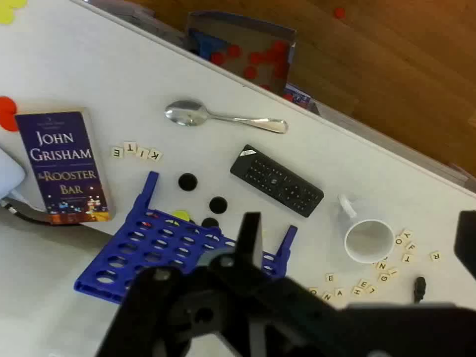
<question>Width of the book at (x=53, y=132) please.</question>
<answer>110 millimeters</answer>
<question>Width of the remote at (x=256, y=169) please.</question>
<answer>57 millimeters</answer>
<question>Let me know the depth of the remote at (x=256, y=169).</question>
<answer>613 millimeters</answer>
